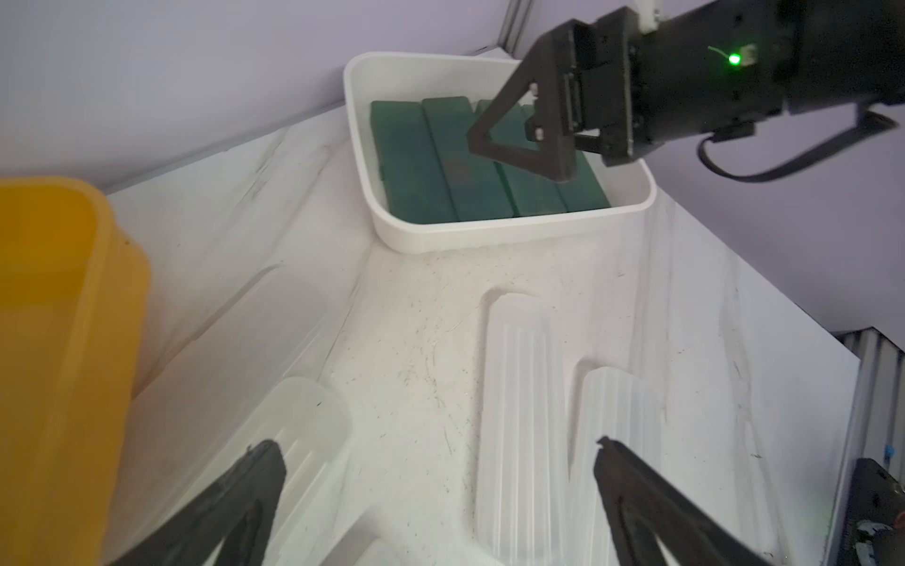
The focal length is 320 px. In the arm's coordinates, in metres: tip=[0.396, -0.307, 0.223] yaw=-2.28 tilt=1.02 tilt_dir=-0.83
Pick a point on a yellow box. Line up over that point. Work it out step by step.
Yellow box: at (73, 268)
Where the gripper would land: (398, 472)
Offset right in the image ~ -0.291 m
Offset up in the image ~ 0.142 m
Image right, in the arm's axes = (cos(yaw), sin(yaw)) = (cos(-2.28), sin(-2.28)) = (-0.651, -0.759)
Image up, in the arm's axes = (-sin(yaw), cos(yaw)) = (0.759, -0.651)
Move = offset right * image right + offset up * image up = -0.291 * (-0.651, -0.759) + 0.142 * (0.759, -0.651) = (0.297, 0.128) m
Goal = tip + move = (0.396, -0.307) + (0.297, 0.128) = (0.693, -0.179) m
Distance to move = sqrt(0.297**2 + 0.128**2) = 0.323 m
Lined up before the move (within 0.02 m)? 0.323 >= 0.02, so no
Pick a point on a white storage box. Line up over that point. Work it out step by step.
White storage box: at (382, 75)
Where the gripper would land: (398, 472)
Offset right in the image ~ -0.055 m
Offset up in the image ~ 0.397 m
Image right, in the arm's axes = (cos(yaw), sin(yaw)) = (cos(-2.28), sin(-2.28)) = (-0.651, -0.759)
Image up, in the arm's axes = (-sin(yaw), cos(yaw)) = (0.759, -0.651)
Move = offset right * image right + offset up * image up = -0.055 * (-0.651, -0.759) + 0.397 * (0.759, -0.651) = (0.337, -0.217) m
Goal = tip + move = (0.396, -0.307) + (0.337, -0.217) = (0.733, -0.524) m
Distance to move = sqrt(0.337**2 + (-0.217)**2) = 0.401 m
Lined up before the move (within 0.02 m)? 0.401 >= 0.02, so no
